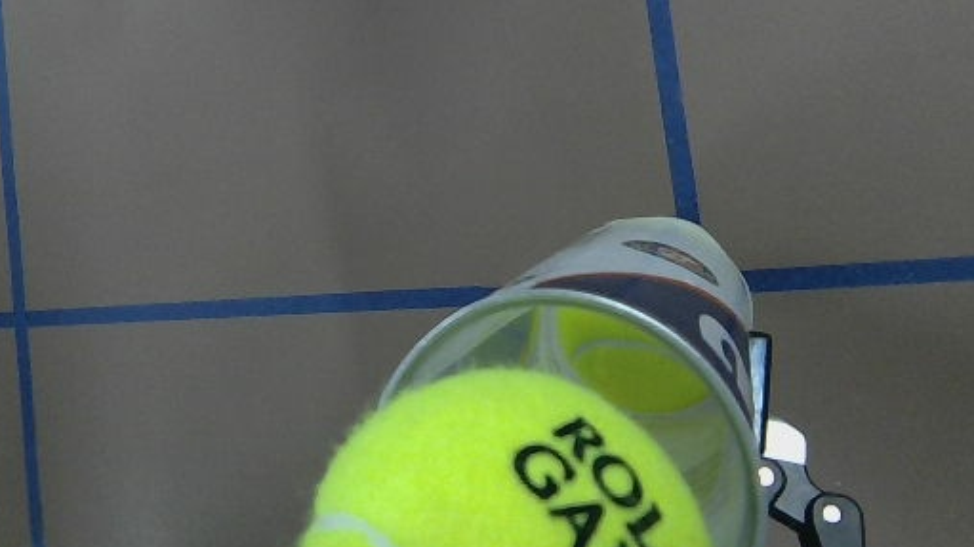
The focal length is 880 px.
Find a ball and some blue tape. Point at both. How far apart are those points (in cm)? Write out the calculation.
Ball: pixel (498, 486), depth ≈ 9.7 cm
Blue tape: pixel (664, 54), depth ≈ 40.0 cm
Gap in the image plane ≈ 12.7 cm
Depth gap = 40.0 - 9.7 = 30.3 cm
Distance = sqrt(gap in the image plane^2 + depth gap^2) = sqrt(12.7^2 + 30.3^2) = 32.9 cm
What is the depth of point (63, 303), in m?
0.529
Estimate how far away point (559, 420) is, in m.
0.104
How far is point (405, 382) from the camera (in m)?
0.154
